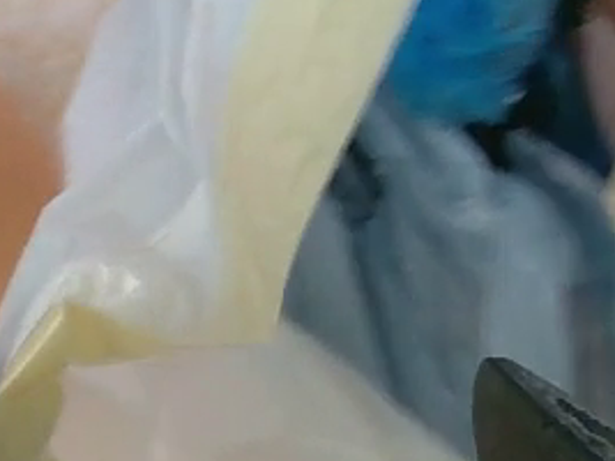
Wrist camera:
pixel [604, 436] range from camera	0.112 m
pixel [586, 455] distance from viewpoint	0.105 m
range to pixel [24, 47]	0.600 m
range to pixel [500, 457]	0.137 m
